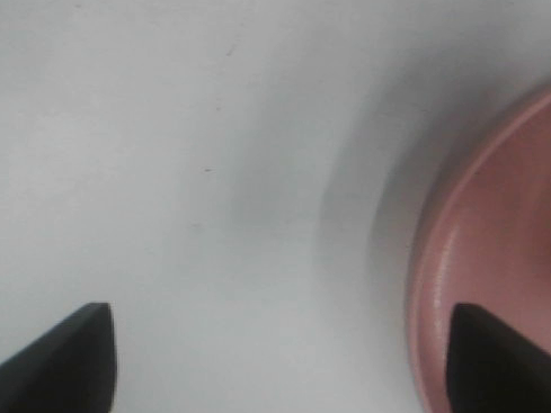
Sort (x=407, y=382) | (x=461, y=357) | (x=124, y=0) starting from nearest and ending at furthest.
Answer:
(x=461, y=357) → (x=124, y=0) → (x=407, y=382)

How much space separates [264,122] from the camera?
224mm

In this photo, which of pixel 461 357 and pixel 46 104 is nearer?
pixel 461 357

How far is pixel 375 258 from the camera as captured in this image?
0.789 feet

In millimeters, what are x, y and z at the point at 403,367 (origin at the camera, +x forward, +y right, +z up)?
(252, 57, -72)

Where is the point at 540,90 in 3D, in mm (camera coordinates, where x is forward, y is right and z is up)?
(232, 109, 48)

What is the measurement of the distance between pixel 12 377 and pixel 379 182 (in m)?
0.173

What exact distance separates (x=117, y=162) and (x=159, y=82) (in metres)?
0.035

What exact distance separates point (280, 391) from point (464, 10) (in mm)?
177

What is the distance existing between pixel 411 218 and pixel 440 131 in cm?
3.8

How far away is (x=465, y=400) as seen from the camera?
0.113 m

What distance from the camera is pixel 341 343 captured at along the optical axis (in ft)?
0.810

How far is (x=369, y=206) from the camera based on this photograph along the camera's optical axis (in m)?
0.235

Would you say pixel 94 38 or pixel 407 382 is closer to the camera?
pixel 94 38

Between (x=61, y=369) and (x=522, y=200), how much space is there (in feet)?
0.669

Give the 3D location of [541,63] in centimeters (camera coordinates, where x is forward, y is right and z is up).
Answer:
(23.0, 10.9, 5.9)

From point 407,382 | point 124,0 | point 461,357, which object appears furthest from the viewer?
point 407,382

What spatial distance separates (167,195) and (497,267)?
0.145m

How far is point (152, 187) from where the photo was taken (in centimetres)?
22.5

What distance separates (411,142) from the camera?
232mm

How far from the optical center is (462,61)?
0.227 metres

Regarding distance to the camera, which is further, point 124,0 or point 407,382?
point 407,382

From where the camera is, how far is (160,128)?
220mm
